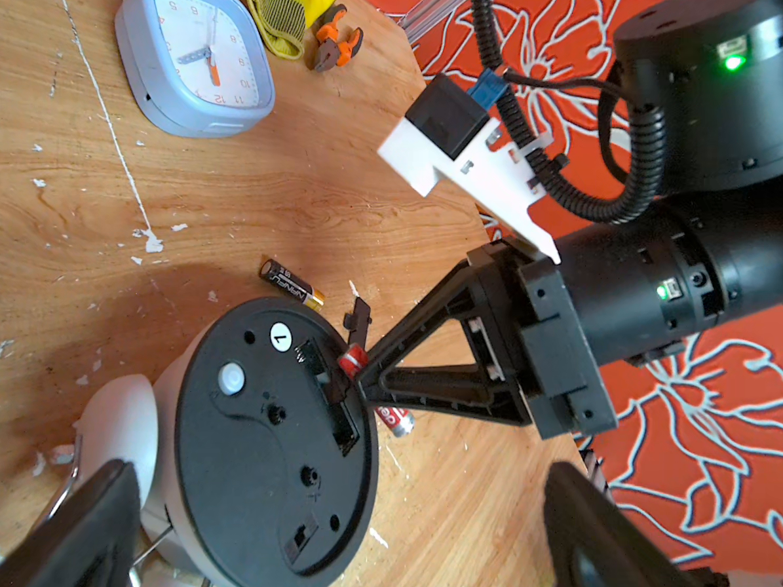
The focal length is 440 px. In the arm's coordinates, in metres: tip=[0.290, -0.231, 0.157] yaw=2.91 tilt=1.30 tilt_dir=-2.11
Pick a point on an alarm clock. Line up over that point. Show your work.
Alarm clock: pixel (189, 41)
Where the gripper would land: (82, 547)
Gap right in the picture ≈ -0.046 m (as if seen from straight overhead; perspective puts the point's pixel right of the landing spot)
Gap up in the picture ≈ 0.237 m
Picture right, in the arm's axes = (cos(yaw), sin(yaw)) = (cos(2.91), sin(2.91)) = (-0.973, 0.230)
Picture up, in the arm's axes = (-sin(yaw), cos(yaw)) = (-0.230, -0.973)
Move = gap right · picture right + gap up · picture up = -0.046 · (-0.973, 0.230) + 0.237 · (-0.230, -0.973) = (-0.010, -0.241) m
Goal = tip + move = (0.290, -0.231) + (-0.010, -0.241) = (0.280, -0.472) m
Distance to move = √((-0.010)² + (-0.241)²) = 0.241 m
Lined up to begin with (within 0.02 m)? 0.241 ≥ 0.02, so no
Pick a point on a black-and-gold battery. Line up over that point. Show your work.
Black-and-gold battery: pixel (276, 273)
Where the gripper would land: (82, 547)
Gap right in the picture ≈ 0.062 m
Gap up in the picture ≈ 0.144 m
Picture right, in the arm's axes = (cos(yaw), sin(yaw)) = (cos(2.91), sin(2.91)) = (-0.973, 0.230)
Picture up, in the arm's axes = (-sin(yaw), cos(yaw)) = (-0.230, -0.973)
Move = gap right · picture right + gap up · picture up = 0.062 · (-0.973, 0.230) + 0.144 · (-0.230, -0.973) = (-0.093, -0.126) m
Goal = tip + move = (0.290, -0.231) + (-0.093, -0.126) = (0.197, -0.357) m
Distance to move = √((-0.093)² + (-0.126)²) = 0.157 m
Lined up to begin with (within 0.02 m)? 0.157 ≥ 0.02, so no
